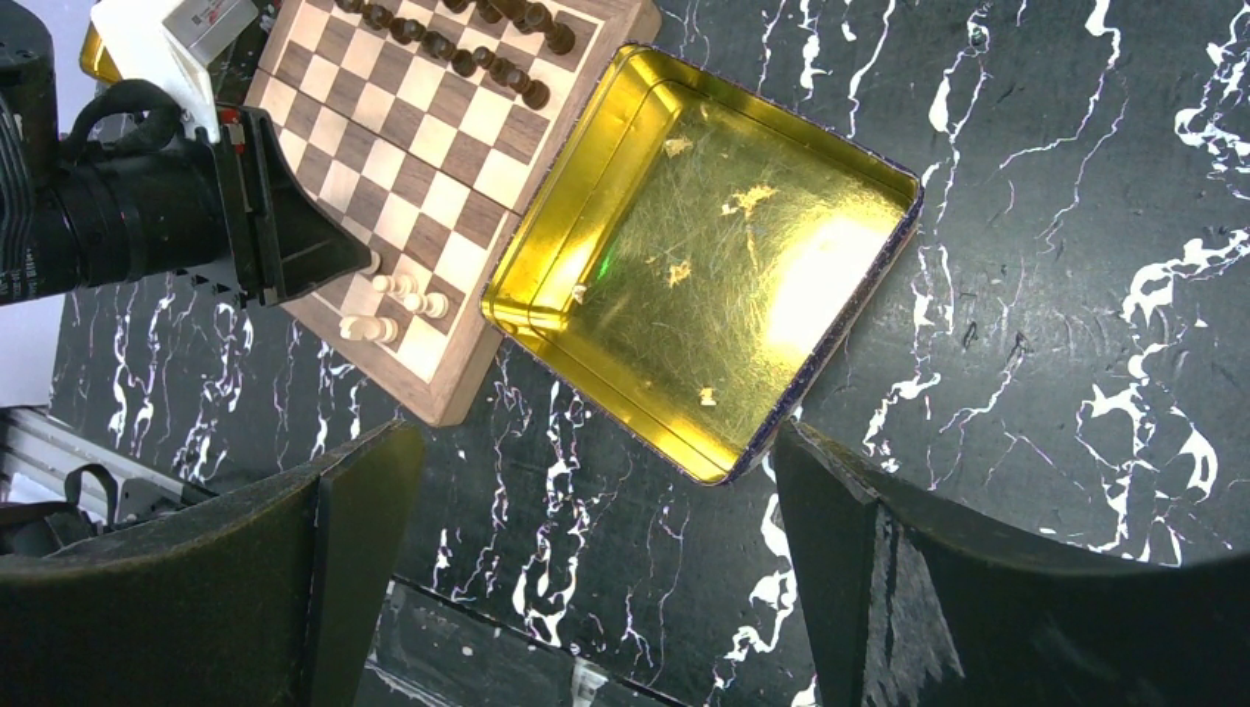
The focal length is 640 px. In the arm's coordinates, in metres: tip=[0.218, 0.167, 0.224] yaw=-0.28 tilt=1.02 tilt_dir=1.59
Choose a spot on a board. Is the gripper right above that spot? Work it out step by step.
Board: pixel (419, 148)
Where the gripper would land: (780, 419)
Offset right in the image ≈ -0.220 m
Offset up in the image ≈ 0.177 m
Image right, in the arm's axes = (cos(yaw), sin(yaw)) = (cos(-0.28), sin(-0.28)) = (0.961, -0.276)
Image up, in the arm's axes = (-sin(yaw), cos(yaw)) = (0.276, 0.961)
Move = offset right × image right + offset up × image up = -0.220 × (0.961, -0.276) + 0.177 × (0.276, 0.961) = (-0.163, 0.231) m
Goal = tip + move = (0.218, 0.167) + (-0.163, 0.231) = (0.055, 0.398) m
Length of the move = √((-0.163)² + 0.231²) = 0.283 m
Lined up (within 0.02 m)? 0.283 ≥ 0.02, so no
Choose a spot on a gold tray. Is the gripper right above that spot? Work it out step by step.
Gold tray: pixel (714, 231)
Where the gripper would land: (780, 419)
Offset right in the image ≈ -0.033 m
Offset up in the image ≈ 0.104 m
Image right, in the arm's axes = (cos(yaw), sin(yaw)) = (cos(-0.28), sin(-0.28)) = (0.961, -0.276)
Image up, in the arm's axes = (-sin(yaw), cos(yaw)) = (0.276, 0.961)
Move = offset right × image right + offset up × image up = -0.033 × (0.961, -0.276) + 0.104 × (0.276, 0.961) = (-0.003, 0.109) m
Goal = tip + move = (0.218, 0.167) + (-0.003, 0.109) = (0.215, 0.276) m
Length of the move = √((-0.003)² + 0.109²) = 0.109 m
Lined up (within 0.02 m)? 0.109 ≥ 0.02, so no
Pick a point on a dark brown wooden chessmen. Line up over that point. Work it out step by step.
Dark brown wooden chessmen: pixel (531, 89)
Where the gripper would land: (780, 419)
Offset right in the image ≈ -0.133 m
Offset up in the image ≈ 0.195 m
Image right, in the arm's axes = (cos(yaw), sin(yaw)) = (cos(-0.28), sin(-0.28)) = (0.961, -0.276)
Image up, in the arm's axes = (-sin(yaw), cos(yaw)) = (0.276, 0.961)
Move = offset right × image right + offset up × image up = -0.133 × (0.961, -0.276) + 0.195 × (0.276, 0.961) = (-0.074, 0.224) m
Goal = tip + move = (0.218, 0.167) + (-0.074, 0.224) = (0.144, 0.391) m
Length of the move = √((-0.074)² + 0.224²) = 0.236 m
Already lined up (within 0.02 m)? 0.236 ≥ 0.02, so no
